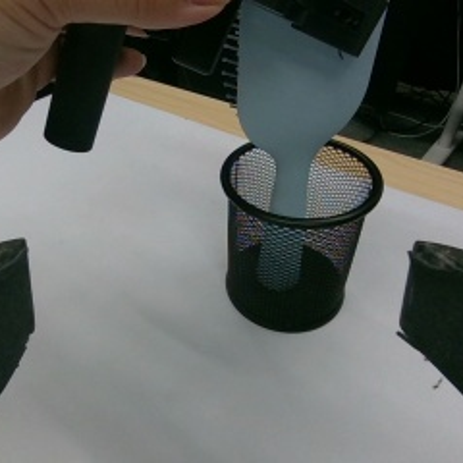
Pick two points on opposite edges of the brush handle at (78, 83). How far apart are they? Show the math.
Physical size ~ 2.2 cm
Endpoints: (56, 77), (106, 91)
Apparent size = sqrt((106 - 56)**2 + (91 - 77)**2) = 52 px
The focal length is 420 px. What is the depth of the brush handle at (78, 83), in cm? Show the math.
Depth = focal length * physical size / apparent size = 420 * 2.2 / 52 = 17.8 cm
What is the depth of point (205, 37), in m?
0.17
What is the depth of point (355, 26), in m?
0.16
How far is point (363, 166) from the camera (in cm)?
24.5
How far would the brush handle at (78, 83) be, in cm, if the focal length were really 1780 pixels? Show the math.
Depth = focal length * physical size / apparent size = 1780 * 2.2 / 52 = 75.3 cm
